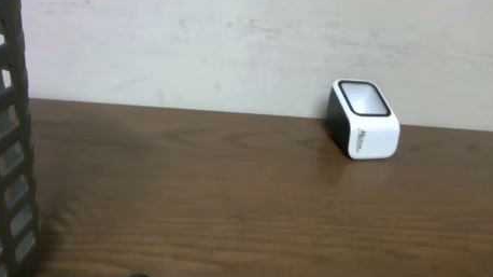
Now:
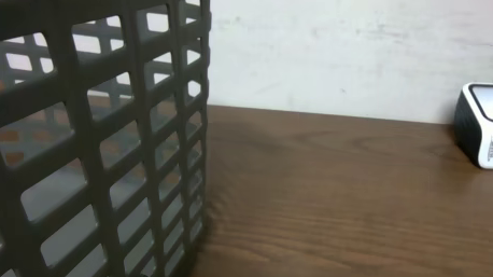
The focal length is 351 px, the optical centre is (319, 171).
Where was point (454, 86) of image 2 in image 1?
[327, 82]
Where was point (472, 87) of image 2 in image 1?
[341, 83]
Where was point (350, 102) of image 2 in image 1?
[226, 98]
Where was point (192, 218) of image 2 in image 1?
[16, 234]
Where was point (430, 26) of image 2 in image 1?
[300, 23]
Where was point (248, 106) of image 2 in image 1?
[109, 101]
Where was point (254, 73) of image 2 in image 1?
[114, 65]
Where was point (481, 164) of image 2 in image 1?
[351, 155]
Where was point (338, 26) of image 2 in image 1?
[207, 18]
